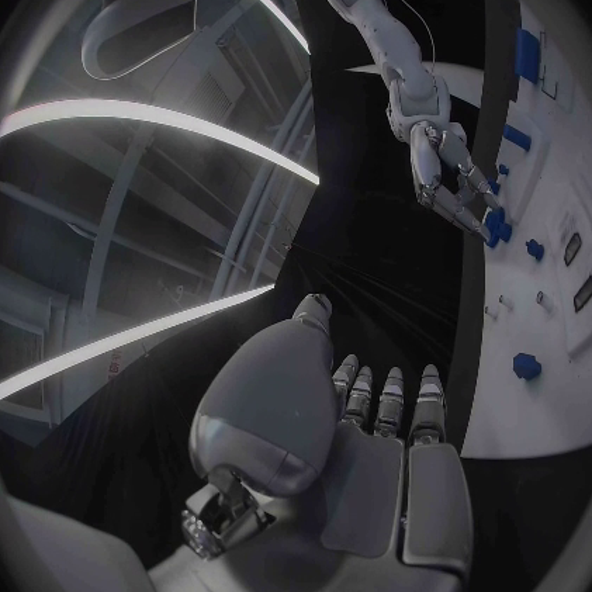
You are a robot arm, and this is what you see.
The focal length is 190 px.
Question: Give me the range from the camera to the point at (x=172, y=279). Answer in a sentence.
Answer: Its depth is about 6.8 ft.

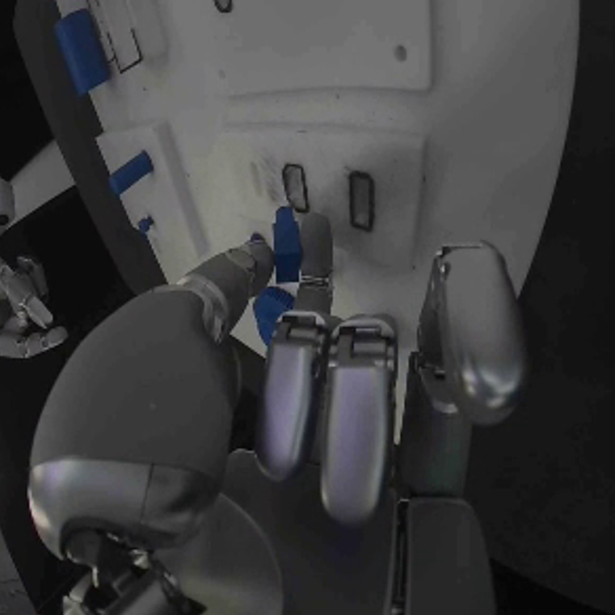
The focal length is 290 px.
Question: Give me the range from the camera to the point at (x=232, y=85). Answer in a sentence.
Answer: Its depth is about 0.4 ft.

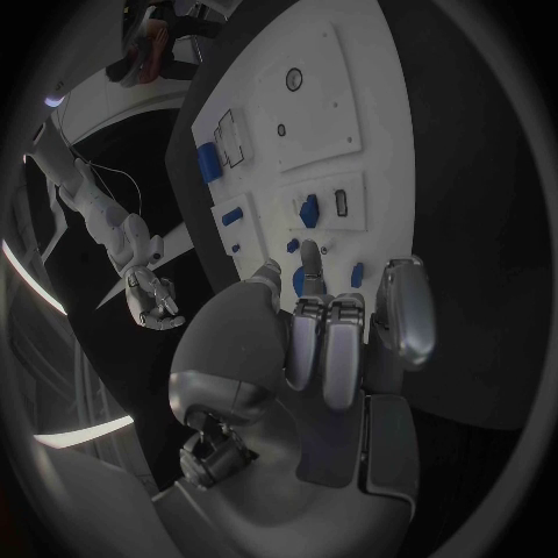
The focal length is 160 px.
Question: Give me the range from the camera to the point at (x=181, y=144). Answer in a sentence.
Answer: Its depth is about 1.0 ft.

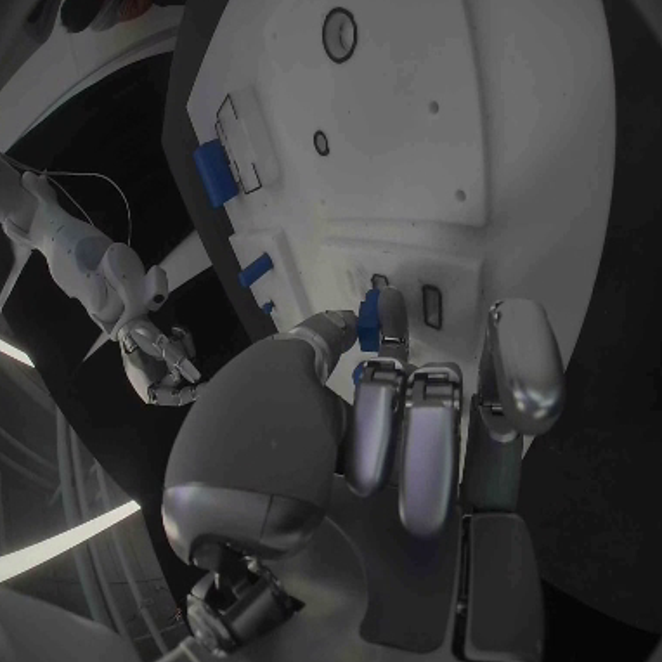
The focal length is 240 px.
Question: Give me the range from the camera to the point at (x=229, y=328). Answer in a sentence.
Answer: Its depth is about 4.0 ft.

